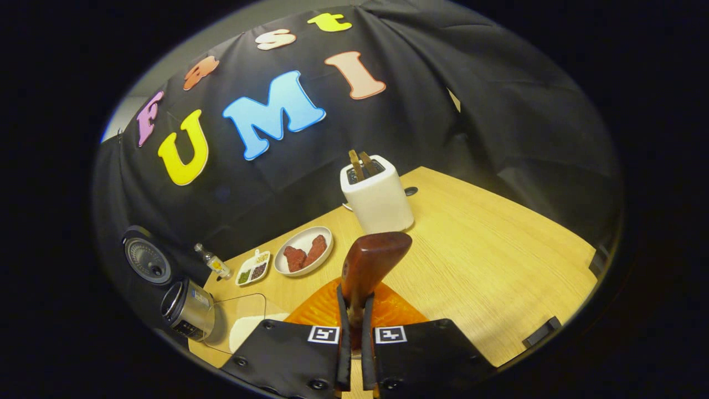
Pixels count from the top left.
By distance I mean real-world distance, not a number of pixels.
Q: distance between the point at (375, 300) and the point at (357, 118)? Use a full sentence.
Taking depth into account, the point at (375, 300) and the point at (357, 118) are 70.8 centimeters apart.

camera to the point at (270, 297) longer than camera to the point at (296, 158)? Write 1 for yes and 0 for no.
0

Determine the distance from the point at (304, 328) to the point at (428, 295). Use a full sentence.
Measured point to point, the point at (304, 328) and the point at (428, 295) are 24.1 centimeters apart.

